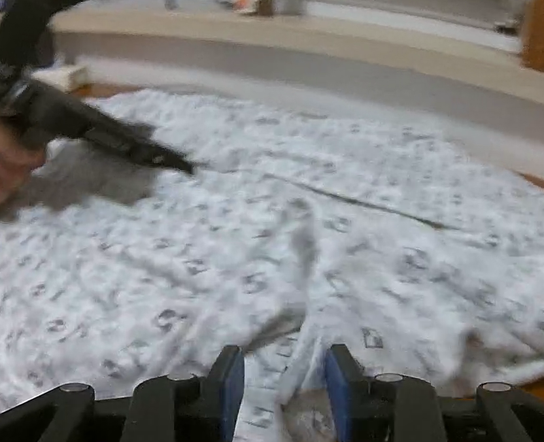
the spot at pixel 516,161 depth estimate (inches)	18.2
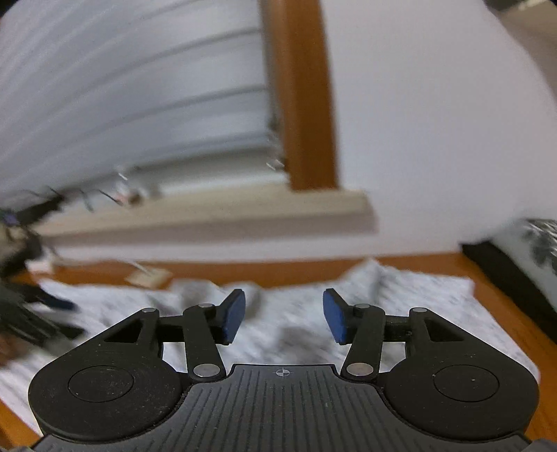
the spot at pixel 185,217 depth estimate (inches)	15.2
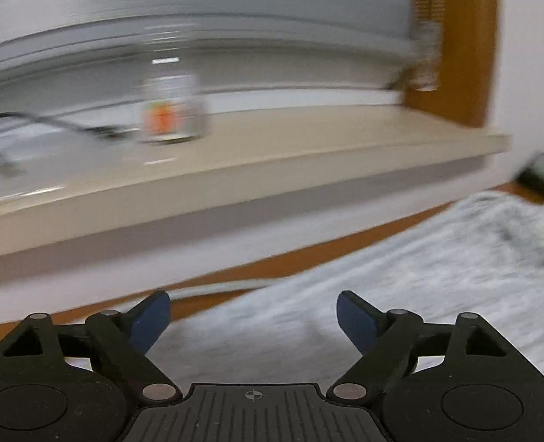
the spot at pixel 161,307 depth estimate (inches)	4.6
